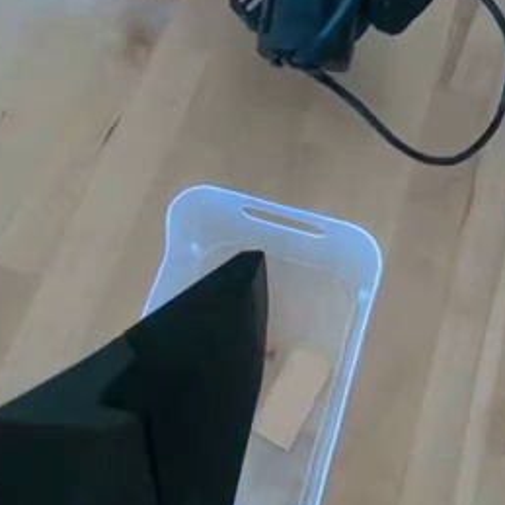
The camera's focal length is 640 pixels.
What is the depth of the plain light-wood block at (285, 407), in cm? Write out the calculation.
Physical size ≈ 5.9 cm
Endpoints: (269, 439), (313, 356)
Size in pixels = √((313 - 269)² + (439 - 356)²) = 94 px
Depth = focal length · physical size / size in pixels = 640 · 5.9 / 94 = 40.2 cm
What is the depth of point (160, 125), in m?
0.512
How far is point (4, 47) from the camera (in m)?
0.536
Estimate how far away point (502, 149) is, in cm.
51.5
